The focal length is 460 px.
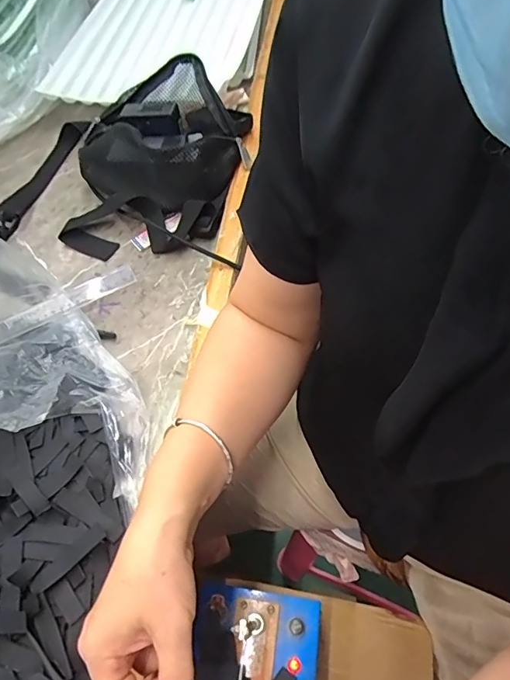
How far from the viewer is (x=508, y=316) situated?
0.21 metres

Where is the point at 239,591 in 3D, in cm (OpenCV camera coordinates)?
(-1.5, 23.9, 41.7)

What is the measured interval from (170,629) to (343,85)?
0.989 ft

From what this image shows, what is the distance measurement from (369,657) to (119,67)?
0.94 m

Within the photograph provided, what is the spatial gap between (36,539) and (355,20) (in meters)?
0.43

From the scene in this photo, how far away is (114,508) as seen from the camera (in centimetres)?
39.8

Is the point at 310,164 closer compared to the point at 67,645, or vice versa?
the point at 310,164

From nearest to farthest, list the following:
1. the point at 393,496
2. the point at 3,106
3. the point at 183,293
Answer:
the point at 393,496, the point at 183,293, the point at 3,106

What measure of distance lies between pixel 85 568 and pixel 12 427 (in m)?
0.16

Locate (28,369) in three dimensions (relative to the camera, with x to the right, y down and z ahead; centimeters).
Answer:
(-24.1, 3.2, 47.9)

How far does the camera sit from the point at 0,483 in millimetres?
409

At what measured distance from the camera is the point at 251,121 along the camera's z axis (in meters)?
0.66

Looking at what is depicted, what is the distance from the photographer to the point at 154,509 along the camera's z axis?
286 millimetres

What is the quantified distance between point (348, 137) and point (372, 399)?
0.533 ft

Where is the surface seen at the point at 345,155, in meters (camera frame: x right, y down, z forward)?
(0.044, -0.090, 0.232)

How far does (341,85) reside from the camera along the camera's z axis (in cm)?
22.4

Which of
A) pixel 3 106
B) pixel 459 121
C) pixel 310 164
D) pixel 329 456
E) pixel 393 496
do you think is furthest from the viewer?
pixel 3 106

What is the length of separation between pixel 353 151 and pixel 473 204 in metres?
0.06

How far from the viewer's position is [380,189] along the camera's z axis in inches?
8.97

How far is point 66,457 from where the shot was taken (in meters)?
0.43

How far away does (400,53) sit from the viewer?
0.677 ft

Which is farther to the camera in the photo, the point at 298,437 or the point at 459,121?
the point at 298,437

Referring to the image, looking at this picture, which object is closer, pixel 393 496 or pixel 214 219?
pixel 393 496
